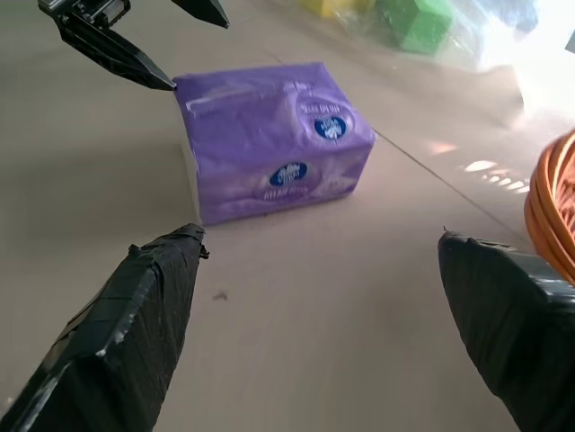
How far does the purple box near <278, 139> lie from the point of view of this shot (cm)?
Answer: 22.5
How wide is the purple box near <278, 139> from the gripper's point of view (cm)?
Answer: 12.2
